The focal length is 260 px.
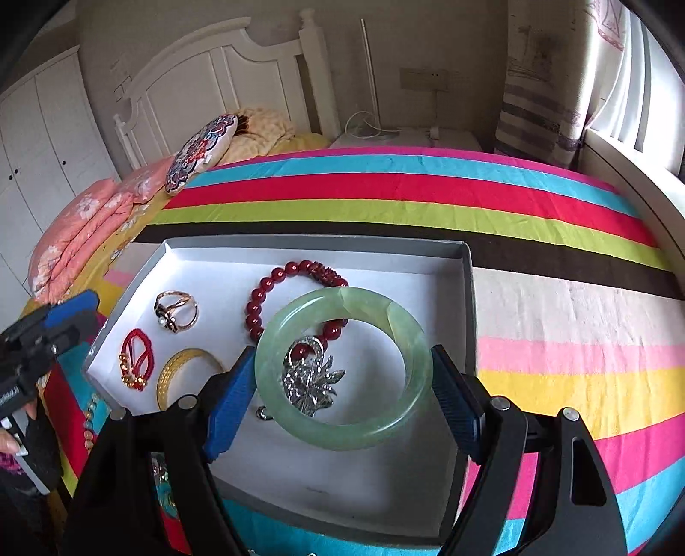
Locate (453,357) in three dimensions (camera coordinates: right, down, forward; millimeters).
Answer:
(63, 43, 139)

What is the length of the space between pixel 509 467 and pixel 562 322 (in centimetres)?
15.2

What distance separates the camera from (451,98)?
742 mm

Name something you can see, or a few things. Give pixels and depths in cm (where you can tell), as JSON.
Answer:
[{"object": "jade bangle", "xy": [343, 368]}, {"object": "brooch", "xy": [313, 385], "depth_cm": 13.4}]

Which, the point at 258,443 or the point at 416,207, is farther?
the point at 416,207

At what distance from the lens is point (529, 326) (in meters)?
0.145

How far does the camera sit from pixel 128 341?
0.593 feet

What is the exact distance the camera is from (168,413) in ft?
0.204

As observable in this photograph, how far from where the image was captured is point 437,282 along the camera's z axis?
0.580 ft

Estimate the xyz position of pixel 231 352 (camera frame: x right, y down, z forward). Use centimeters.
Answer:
(-7.9, 4.9, 17.0)

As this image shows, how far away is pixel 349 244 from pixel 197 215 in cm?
27.3

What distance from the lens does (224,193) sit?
14.28 inches

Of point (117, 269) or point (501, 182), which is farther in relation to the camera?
point (117, 269)

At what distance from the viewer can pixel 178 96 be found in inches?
35.54

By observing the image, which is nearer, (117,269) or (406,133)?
(117,269)

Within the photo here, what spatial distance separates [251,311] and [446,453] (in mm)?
154

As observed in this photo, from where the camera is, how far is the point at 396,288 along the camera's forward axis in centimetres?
18.3

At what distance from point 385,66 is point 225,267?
0.955 metres
